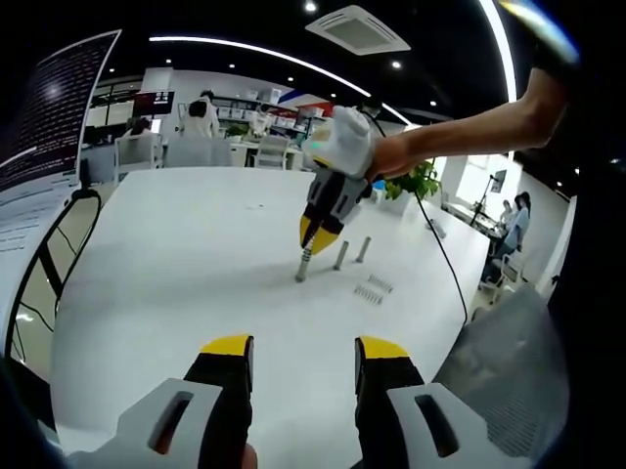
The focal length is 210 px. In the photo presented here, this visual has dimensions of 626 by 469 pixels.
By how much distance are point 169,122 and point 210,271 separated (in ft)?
19.20

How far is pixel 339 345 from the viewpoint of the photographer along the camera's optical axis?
9.54 inches

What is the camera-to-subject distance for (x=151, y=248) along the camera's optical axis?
30.5 centimetres

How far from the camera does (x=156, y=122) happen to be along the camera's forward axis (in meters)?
2.09

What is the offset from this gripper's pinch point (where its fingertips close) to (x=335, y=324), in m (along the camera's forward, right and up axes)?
(0.158, 0.036, -0.057)

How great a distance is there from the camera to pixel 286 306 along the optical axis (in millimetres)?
285

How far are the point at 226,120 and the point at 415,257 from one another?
5740 mm

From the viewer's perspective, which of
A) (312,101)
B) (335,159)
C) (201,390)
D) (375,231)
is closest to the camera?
(201,390)

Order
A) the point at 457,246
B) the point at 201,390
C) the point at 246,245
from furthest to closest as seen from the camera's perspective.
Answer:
1. the point at 457,246
2. the point at 246,245
3. the point at 201,390

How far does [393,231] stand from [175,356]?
71.6 cm

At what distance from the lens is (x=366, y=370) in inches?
3.03

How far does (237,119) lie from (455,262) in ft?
18.97

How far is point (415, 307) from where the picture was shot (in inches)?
13.45

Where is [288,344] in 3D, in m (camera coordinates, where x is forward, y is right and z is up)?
(0.228, -0.024, -0.123)

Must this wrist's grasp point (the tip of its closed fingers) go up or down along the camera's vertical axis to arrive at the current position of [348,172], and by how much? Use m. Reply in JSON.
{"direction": "up", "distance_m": 0.144}

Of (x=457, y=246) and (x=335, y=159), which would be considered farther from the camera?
(x=457, y=246)

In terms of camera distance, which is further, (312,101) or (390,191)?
(312,101)

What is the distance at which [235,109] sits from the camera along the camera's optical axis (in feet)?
14.65

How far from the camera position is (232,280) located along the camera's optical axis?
302 millimetres

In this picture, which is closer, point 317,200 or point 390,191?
point 317,200

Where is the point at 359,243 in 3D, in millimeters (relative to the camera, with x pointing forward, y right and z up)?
(530, 135, -2)

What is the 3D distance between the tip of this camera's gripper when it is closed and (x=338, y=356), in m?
0.14

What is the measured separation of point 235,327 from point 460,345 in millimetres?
383

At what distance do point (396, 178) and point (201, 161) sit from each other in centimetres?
107.9

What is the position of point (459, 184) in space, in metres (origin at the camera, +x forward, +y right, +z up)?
(4.159, 3.935, 1.530)

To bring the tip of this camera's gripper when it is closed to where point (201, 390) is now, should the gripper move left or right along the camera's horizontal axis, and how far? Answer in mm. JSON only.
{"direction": "left", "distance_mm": 40}

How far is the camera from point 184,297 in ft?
0.80
